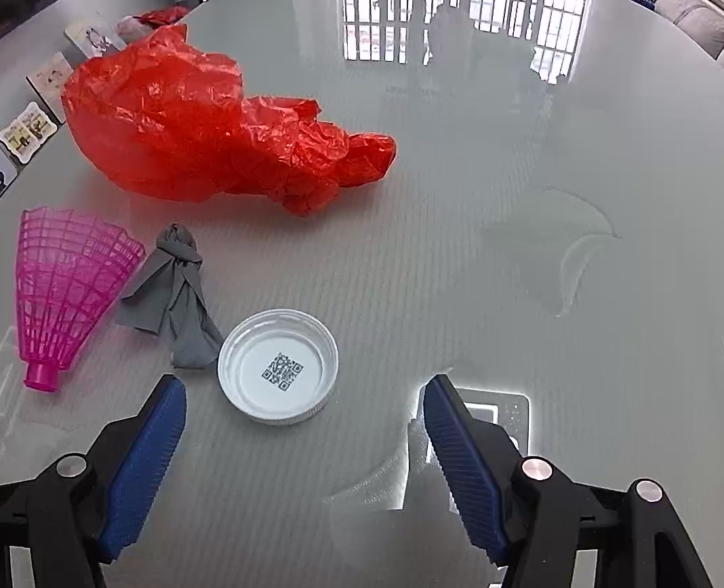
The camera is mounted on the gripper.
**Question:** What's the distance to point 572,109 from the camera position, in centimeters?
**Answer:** 25.7 cm

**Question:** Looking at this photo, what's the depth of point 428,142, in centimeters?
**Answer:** 22.0 cm

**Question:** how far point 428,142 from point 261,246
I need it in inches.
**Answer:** 4.4 in

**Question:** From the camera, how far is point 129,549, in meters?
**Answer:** 0.103 m

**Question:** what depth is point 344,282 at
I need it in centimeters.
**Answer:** 16.6 cm

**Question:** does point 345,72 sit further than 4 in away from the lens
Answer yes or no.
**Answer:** yes

